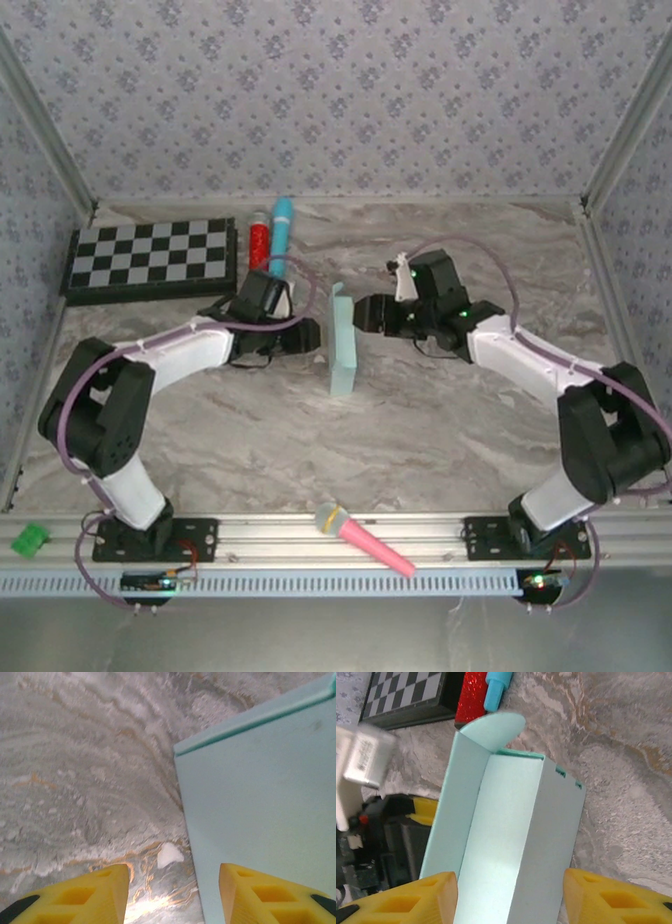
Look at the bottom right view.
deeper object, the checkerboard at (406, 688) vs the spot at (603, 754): The checkerboard at (406, 688).
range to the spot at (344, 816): 15.7 cm.
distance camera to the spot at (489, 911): 13.4 cm.
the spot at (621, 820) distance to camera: 19.0 cm.
